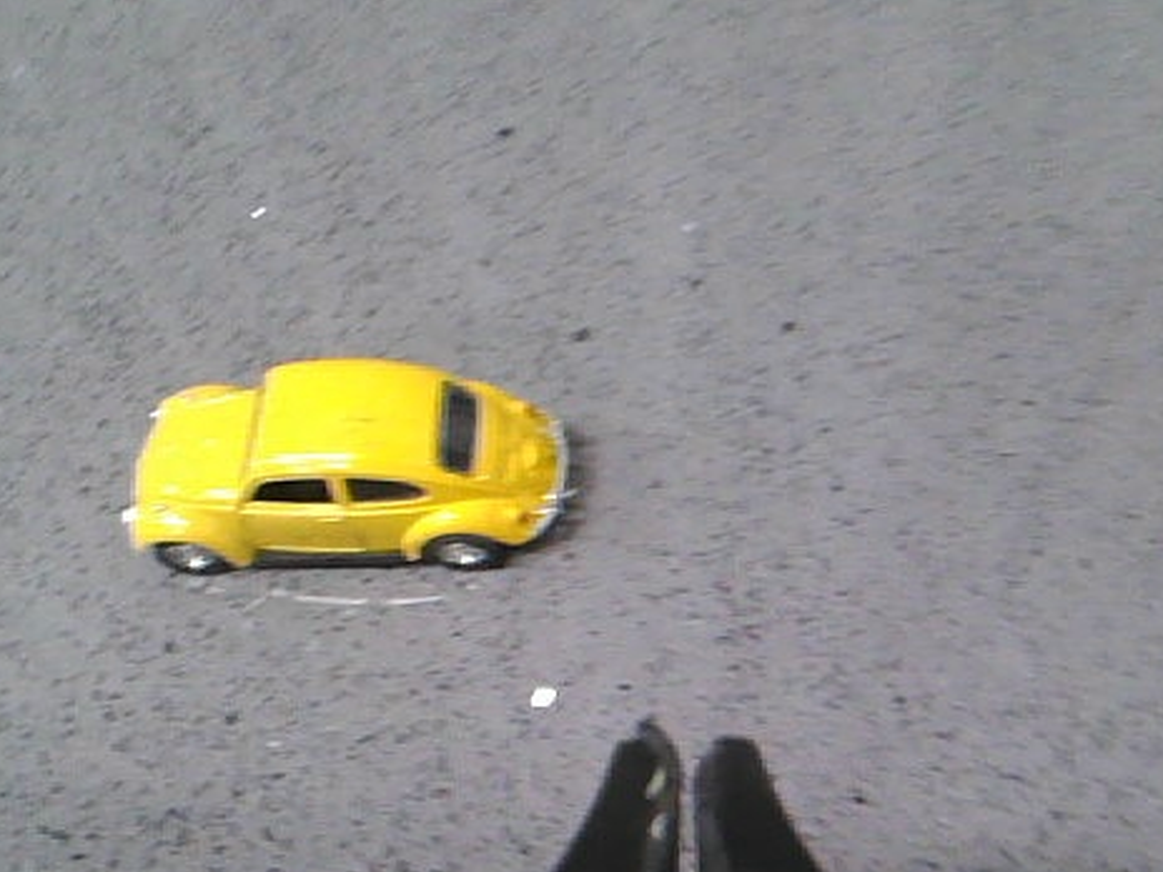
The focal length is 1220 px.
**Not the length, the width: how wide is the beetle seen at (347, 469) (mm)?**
I'd put it at 50 mm.

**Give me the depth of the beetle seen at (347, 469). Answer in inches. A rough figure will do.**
The beetle seen at (347, 469) sits about 11 in away.

